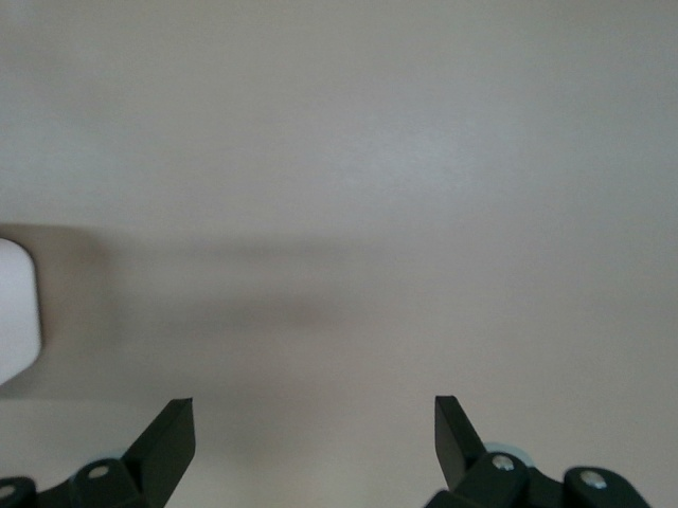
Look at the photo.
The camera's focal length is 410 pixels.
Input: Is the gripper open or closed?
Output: It is open.
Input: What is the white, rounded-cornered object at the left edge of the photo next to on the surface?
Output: It is next to a soft shadow on the plain surface.
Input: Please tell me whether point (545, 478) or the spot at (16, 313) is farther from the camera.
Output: The spot at (16, 313), I'd say.
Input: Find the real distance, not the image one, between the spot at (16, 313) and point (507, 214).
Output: Around 66.6 cm.
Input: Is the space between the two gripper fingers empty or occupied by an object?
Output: The space between the two fingers is empty.
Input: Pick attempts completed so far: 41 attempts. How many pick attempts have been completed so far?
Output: A total of 41 attempts have been completed so far.
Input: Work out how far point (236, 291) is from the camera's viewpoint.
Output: The depth is 58.2 cm.
